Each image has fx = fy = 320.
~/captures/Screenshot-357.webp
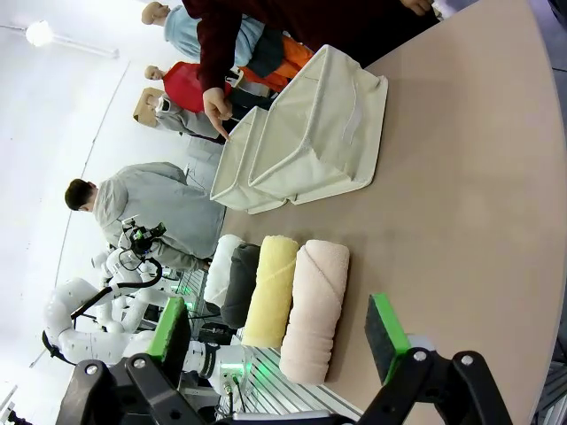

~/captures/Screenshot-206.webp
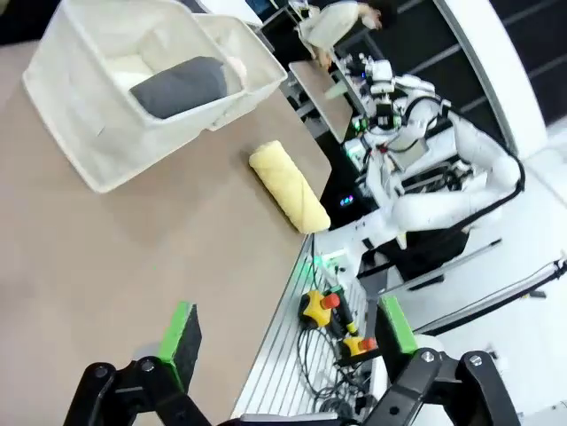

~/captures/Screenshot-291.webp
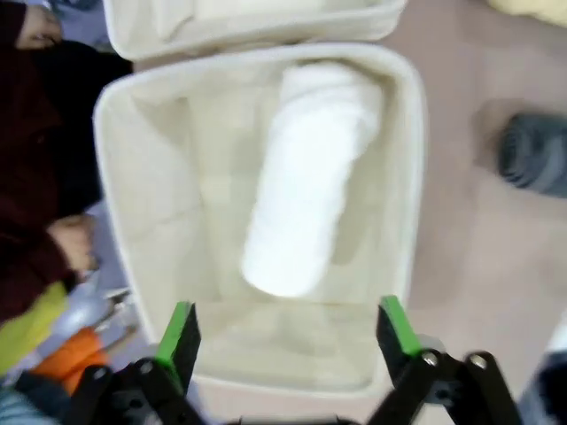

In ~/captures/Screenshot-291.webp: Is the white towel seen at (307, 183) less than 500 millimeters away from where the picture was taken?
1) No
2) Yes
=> 2) Yes
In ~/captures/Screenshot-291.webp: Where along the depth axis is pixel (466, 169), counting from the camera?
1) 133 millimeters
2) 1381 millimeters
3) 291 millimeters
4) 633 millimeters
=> 3) 291 millimeters
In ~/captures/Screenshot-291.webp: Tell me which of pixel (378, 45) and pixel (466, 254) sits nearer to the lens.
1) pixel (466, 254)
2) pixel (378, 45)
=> 2) pixel (378, 45)
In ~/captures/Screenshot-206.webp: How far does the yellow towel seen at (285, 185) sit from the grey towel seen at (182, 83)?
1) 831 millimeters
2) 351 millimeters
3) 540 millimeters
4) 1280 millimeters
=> 2) 351 millimeters
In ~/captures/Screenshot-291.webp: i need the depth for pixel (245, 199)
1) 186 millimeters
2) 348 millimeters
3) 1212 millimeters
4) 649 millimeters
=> 2) 348 millimeters
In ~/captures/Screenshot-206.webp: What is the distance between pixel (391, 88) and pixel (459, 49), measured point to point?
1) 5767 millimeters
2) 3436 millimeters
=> 2) 3436 millimeters
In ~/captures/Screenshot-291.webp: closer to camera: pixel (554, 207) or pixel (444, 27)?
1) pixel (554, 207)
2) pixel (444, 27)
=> 2) pixel (444, 27)
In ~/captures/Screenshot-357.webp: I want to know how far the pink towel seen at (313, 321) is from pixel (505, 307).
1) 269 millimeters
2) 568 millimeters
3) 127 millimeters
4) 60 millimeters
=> 1) 269 millimeters
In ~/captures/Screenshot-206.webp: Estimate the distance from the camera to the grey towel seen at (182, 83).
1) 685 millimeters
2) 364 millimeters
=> 2) 364 millimeters
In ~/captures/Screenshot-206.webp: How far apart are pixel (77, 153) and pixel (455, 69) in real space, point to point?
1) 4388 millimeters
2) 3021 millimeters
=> 1) 4388 millimeters
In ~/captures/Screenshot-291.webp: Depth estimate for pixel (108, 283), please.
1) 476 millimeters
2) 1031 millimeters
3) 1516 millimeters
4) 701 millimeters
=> 3) 1516 millimeters
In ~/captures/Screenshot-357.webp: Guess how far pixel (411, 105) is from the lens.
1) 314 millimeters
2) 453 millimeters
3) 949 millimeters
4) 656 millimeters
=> 2) 453 millimeters
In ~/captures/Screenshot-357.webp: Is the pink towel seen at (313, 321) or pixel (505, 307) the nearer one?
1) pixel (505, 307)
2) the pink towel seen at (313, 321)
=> 1) pixel (505, 307)
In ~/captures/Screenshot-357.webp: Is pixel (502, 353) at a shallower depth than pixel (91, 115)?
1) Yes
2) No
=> 1) Yes
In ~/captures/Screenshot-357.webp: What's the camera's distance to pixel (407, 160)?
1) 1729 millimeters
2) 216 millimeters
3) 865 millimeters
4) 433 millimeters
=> 4) 433 millimeters
